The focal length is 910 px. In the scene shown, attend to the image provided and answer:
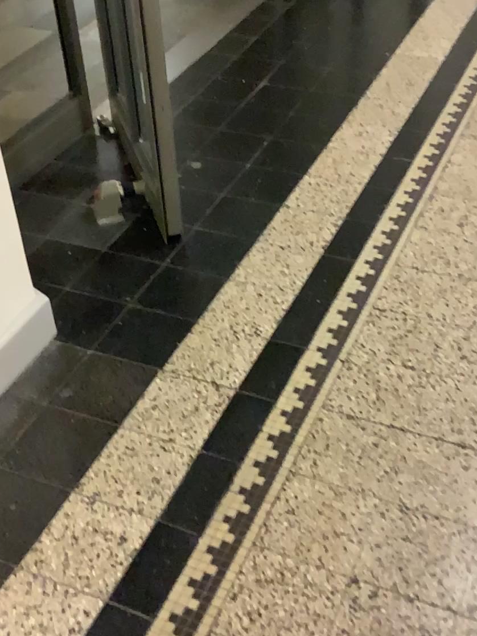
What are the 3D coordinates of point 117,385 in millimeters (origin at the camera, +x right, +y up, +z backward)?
(-293, -163, -2196)

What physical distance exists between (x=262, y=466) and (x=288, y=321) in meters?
0.49

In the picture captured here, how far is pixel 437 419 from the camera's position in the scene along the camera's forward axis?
2.05 metres

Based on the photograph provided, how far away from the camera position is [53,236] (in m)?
2.70

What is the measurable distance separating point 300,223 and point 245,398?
768mm

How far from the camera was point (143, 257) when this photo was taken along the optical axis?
2610mm

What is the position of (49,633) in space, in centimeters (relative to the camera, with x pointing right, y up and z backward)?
(-35, -58, -167)

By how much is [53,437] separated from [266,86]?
6.28ft

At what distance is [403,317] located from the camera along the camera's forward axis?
2.33m

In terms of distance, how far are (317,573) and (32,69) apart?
2673mm

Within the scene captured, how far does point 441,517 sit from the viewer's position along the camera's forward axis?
6.02ft

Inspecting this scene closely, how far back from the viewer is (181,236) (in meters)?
2.69

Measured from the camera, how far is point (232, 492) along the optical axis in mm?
1920

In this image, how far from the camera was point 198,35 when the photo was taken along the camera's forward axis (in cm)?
392

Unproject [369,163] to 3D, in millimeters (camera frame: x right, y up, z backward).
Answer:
(432, 509, -2979)

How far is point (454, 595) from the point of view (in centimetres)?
169
